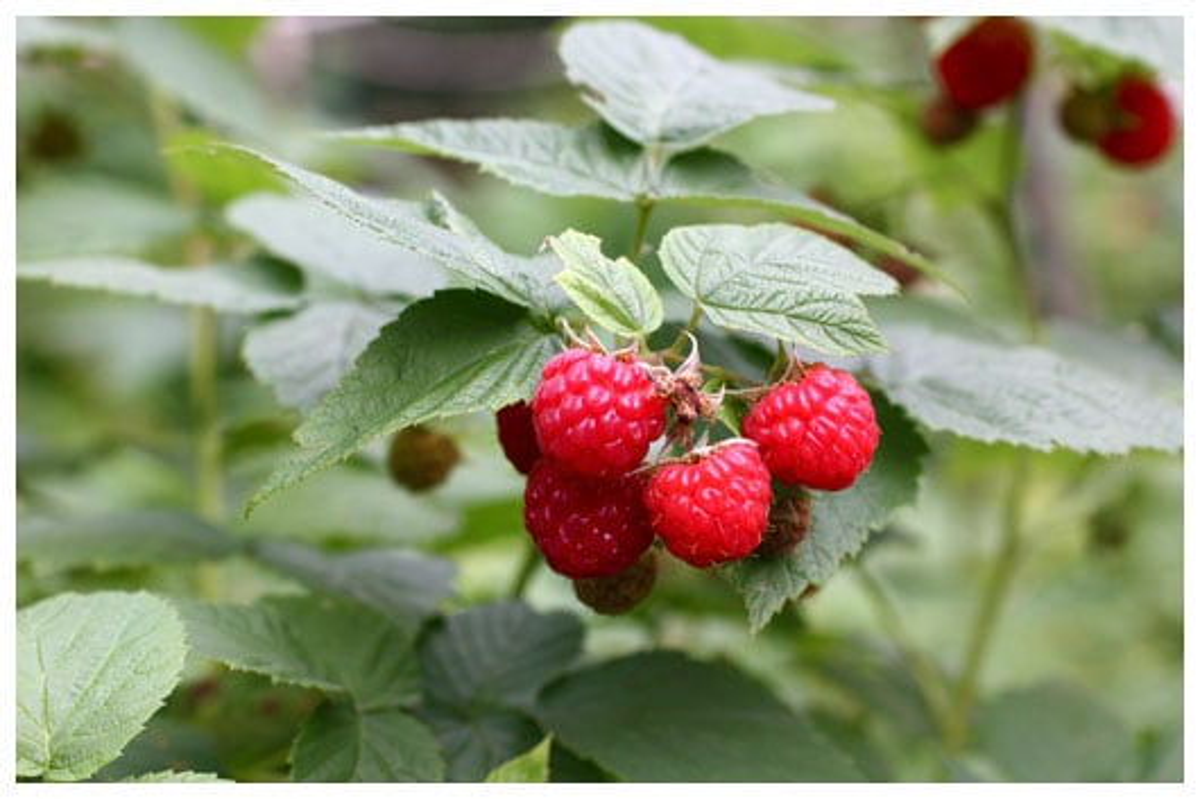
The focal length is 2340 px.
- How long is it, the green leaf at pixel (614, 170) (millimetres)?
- 104 mm
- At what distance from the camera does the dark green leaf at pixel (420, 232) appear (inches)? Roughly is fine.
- 13 in
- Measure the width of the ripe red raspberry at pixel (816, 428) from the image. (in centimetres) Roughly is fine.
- 2 cm
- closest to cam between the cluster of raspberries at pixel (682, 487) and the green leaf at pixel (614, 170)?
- The cluster of raspberries
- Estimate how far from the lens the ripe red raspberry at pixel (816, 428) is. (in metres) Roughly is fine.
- 0.34 m
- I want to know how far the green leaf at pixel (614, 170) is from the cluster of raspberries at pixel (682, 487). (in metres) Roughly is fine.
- 0.07 m
